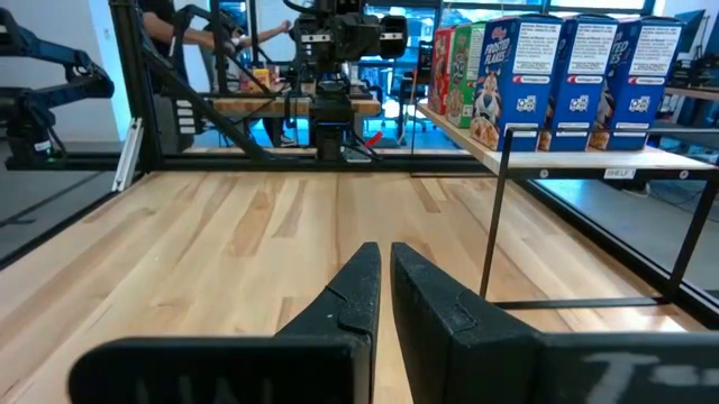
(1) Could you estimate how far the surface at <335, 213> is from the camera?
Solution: 0.485 m
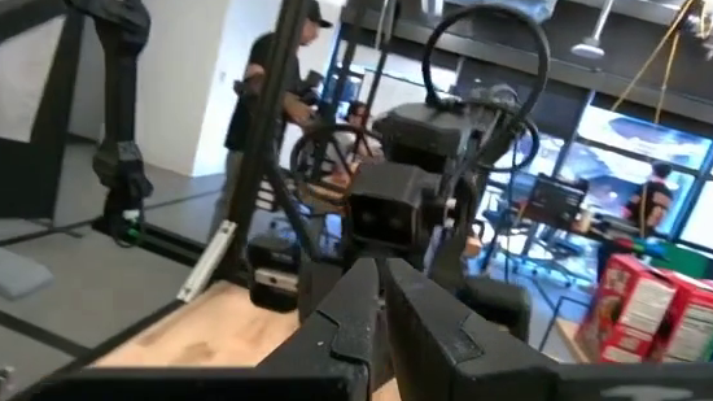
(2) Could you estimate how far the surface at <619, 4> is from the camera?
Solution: 4.026 m
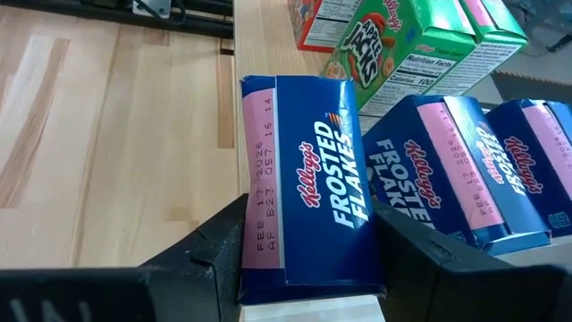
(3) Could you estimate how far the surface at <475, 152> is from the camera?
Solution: 0.118 m
